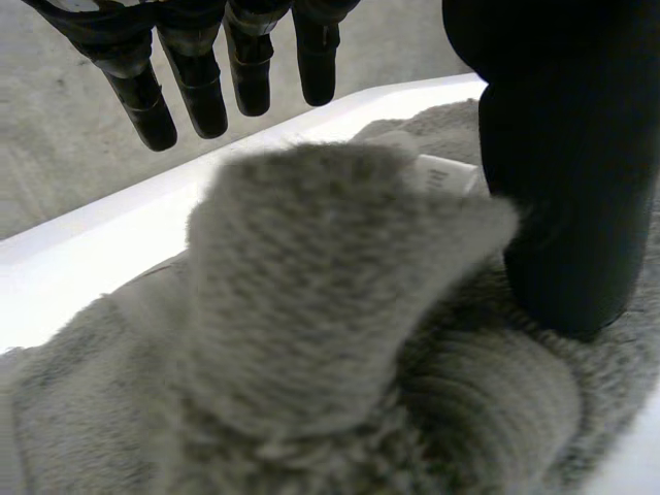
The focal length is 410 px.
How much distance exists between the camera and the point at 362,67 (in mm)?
878

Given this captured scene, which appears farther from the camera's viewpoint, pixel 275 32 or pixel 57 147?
pixel 275 32

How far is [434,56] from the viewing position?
104.6 centimetres

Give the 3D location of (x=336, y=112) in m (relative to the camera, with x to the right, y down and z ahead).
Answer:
(0.010, -0.241, 0.705)

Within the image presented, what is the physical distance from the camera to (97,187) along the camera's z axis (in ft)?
1.85

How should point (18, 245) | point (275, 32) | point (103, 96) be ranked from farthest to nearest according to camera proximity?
1. point (275, 32)
2. point (103, 96)
3. point (18, 245)

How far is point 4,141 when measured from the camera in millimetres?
486

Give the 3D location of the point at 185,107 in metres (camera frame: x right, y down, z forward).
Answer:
(-0.225, -0.221, 0.622)

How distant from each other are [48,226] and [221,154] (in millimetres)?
260

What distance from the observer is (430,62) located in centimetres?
104.1

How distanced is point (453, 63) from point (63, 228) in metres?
1.04

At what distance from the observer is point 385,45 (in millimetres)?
912

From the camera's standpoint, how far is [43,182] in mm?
520

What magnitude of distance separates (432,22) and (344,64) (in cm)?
33.8

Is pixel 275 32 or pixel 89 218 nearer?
pixel 89 218

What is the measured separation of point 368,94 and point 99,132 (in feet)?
1.56

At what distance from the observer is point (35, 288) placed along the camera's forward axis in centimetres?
30.7
